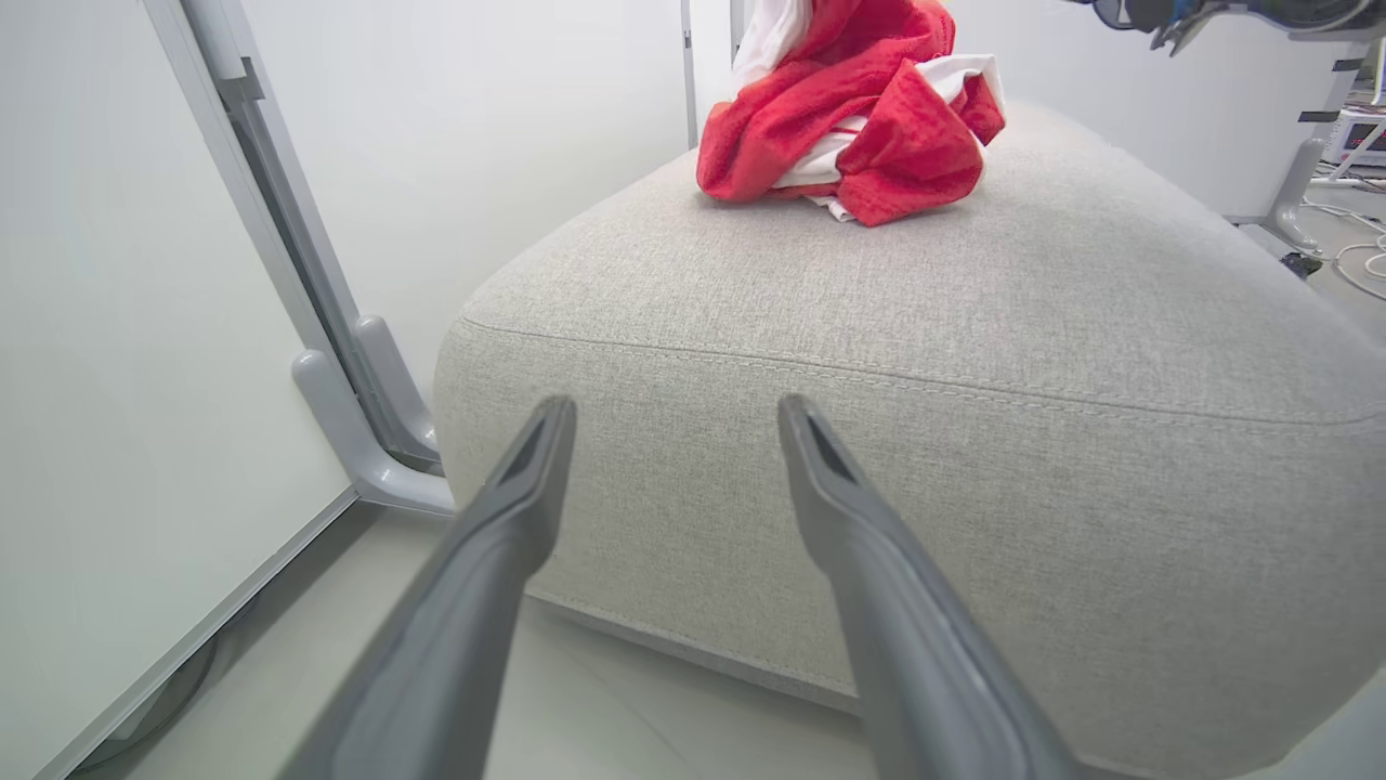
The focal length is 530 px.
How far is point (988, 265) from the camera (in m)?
0.28
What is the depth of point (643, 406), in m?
0.29
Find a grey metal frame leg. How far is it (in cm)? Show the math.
Pixel: (358, 423)
Edge pixels: (291, 370), (422, 510)
Size in the image = sqrt((422 - 291)**2 + (510 - 370)**2) = 192 px
True size ~ 19.8 cm
Distance from the camera = focal length * true size / size in the image = 530 * 19.8 / 192 = 54.7 cm
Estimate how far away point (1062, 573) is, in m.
0.23
